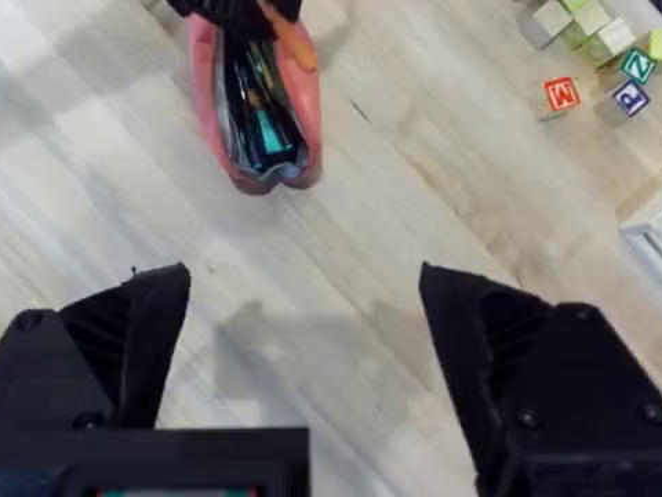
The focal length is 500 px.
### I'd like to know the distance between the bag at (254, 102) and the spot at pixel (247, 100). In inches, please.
0.3

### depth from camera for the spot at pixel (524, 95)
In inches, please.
20.4

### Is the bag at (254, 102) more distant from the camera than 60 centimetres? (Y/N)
N

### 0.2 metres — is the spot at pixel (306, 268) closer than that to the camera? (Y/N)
N

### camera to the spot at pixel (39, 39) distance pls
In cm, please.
46.1

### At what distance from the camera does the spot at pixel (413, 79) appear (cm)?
50.5

